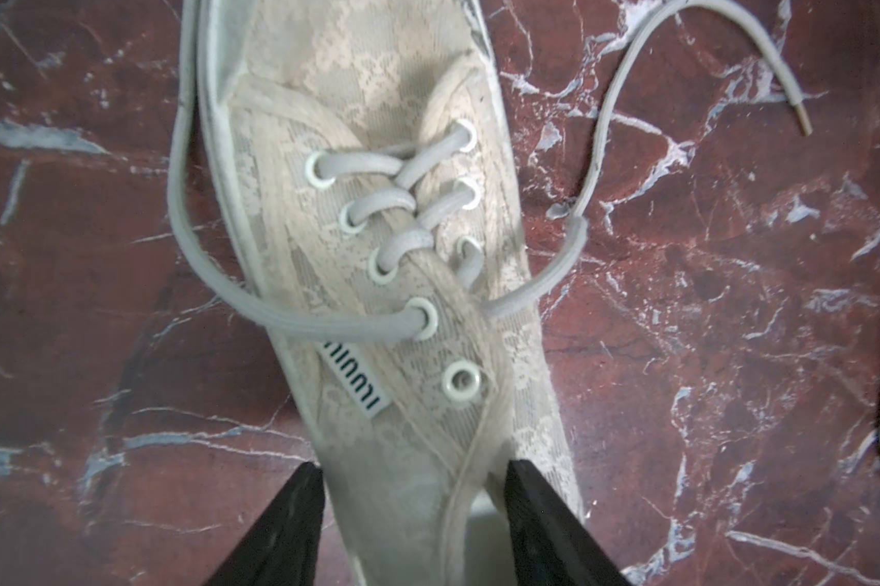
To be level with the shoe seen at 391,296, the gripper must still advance 9 millimeters.
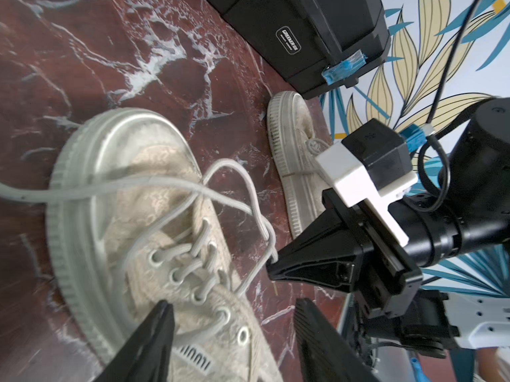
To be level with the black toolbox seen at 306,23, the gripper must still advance 340 millimeters.
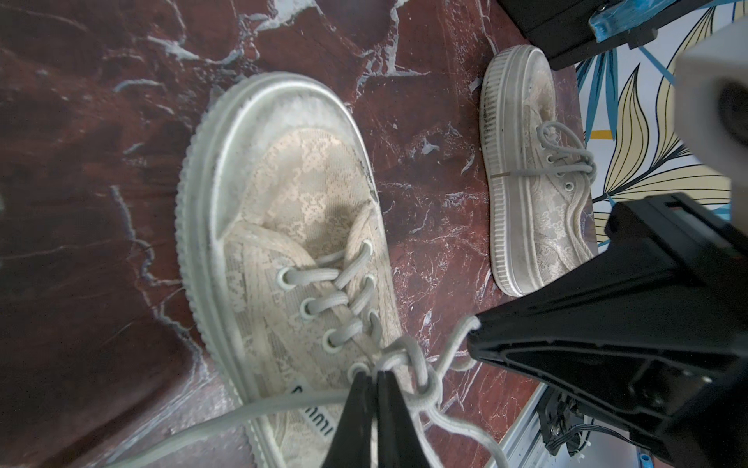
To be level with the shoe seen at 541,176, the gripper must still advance 189 millimeters.
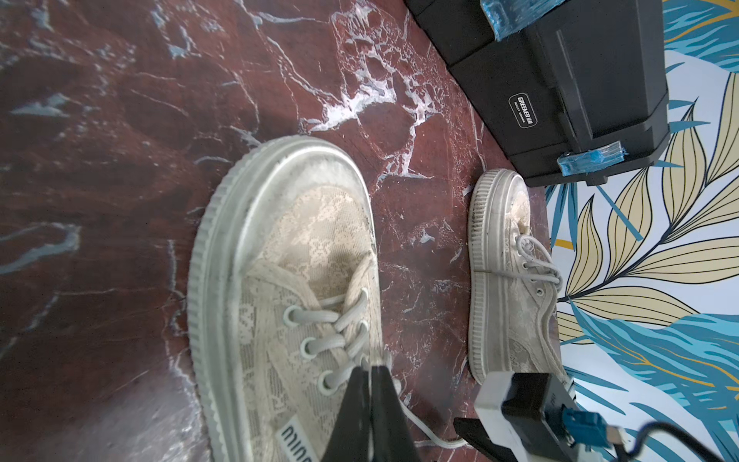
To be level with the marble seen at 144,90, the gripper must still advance 79 millimeters.
